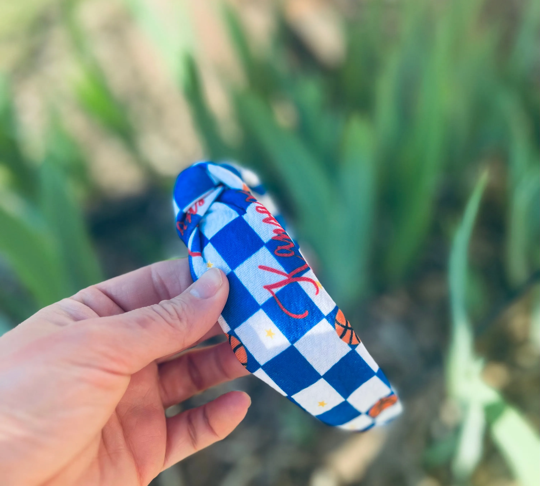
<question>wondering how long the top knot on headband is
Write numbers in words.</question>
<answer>one hundred thirty-five millimetres</answer>
